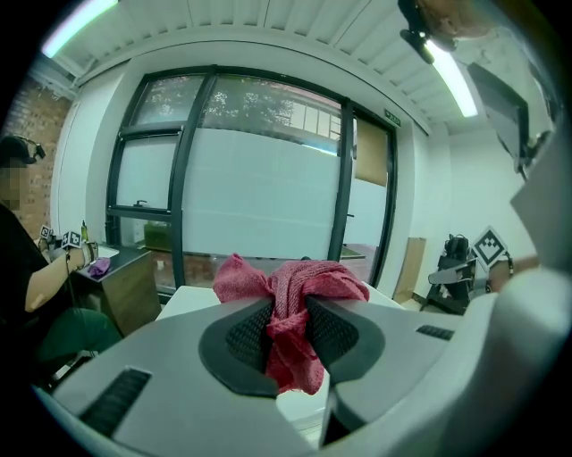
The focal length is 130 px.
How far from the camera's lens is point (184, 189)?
3.286 ft

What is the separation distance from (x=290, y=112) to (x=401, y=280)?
7.741 ft

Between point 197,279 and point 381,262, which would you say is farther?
point 381,262

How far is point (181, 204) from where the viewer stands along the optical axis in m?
1.004

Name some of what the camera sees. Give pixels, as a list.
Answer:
- cloth (294, 290)

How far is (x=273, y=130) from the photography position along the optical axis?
3.625 ft

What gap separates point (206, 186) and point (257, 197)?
47.2 cm

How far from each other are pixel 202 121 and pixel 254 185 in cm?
79.9

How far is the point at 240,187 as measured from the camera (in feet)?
3.699

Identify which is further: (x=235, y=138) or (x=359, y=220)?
(x=359, y=220)

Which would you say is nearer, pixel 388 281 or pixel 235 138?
pixel 235 138

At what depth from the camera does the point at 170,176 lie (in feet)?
2.935

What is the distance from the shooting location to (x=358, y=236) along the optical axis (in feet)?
4.941

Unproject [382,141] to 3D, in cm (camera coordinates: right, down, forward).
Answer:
(127.6, -116.7, 139.3)

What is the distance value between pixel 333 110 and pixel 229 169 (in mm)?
1338

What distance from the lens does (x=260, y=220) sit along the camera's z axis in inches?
47.99

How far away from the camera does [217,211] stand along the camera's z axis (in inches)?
43.73

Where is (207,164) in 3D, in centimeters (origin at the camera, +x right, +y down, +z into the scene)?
(-68.5, -56.0, 101.9)
